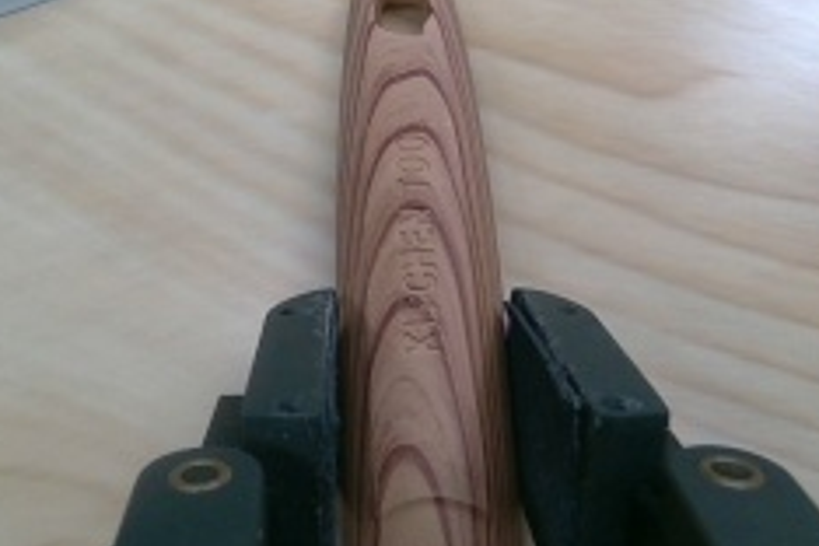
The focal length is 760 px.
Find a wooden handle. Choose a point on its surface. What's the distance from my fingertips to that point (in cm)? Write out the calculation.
Where the fingertips would meet: pixel (439, 376), depth ~ 11.2 cm
Wooden handle: pixel (428, 477), depth ~ 8.2 cm
Ahead = object depth - fingertip depth = 8.2 - 11.2 = -3.0 cm
Right of the fingertips ~ -0.3 cm
Down from the fingertips ~ 0.9 cm
Distance = sqrt(ahead**2 + right**2 + down**2) = sqrt((-3.0)**2 + (-0.3)**2 + 0.9**2) = 3.1 cm
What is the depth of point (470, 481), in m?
0.08
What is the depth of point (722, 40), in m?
0.14
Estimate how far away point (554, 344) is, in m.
0.08
